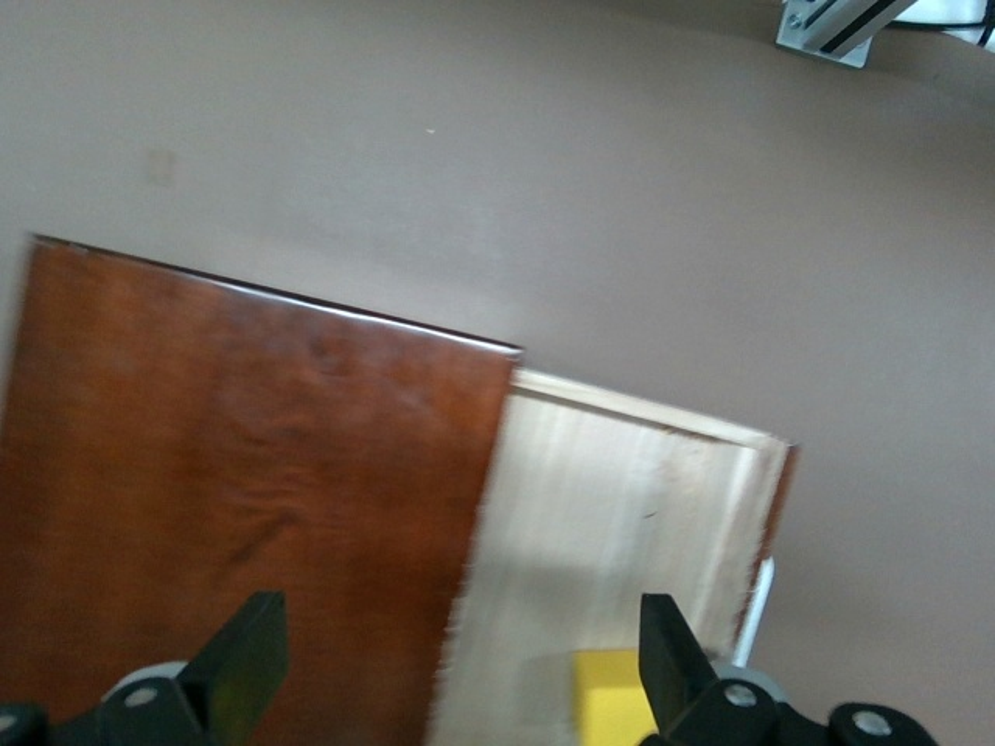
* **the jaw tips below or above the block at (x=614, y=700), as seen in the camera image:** above
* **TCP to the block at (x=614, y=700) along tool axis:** 22 cm
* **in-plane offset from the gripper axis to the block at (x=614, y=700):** 8 cm right and 17 cm down
